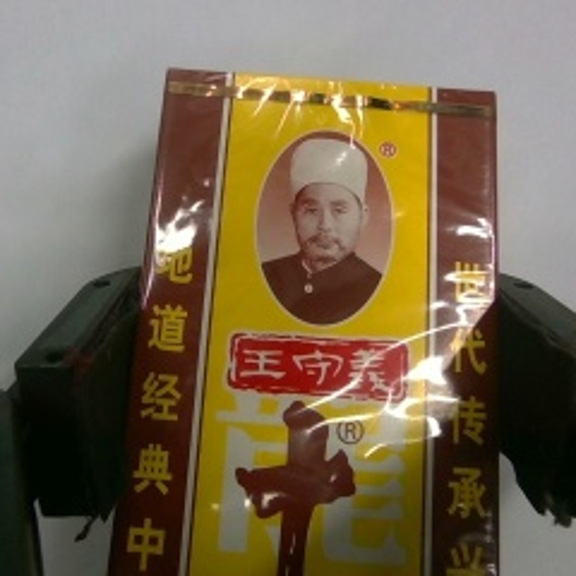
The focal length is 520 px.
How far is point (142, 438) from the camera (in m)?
0.072
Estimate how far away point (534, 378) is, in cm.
6.9
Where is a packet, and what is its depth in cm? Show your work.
Position in the image: (310, 435)
Endpoints: (139, 322), (494, 332)
Apparent size = sqrt((494 - 139)**2 + (332 - 322)**2) = 355 px
Real size ~ 5.2 cm
Distance = focal length * real size / apparent size = 520 * 5.2 / 355 = 7.6 cm
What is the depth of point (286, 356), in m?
0.074
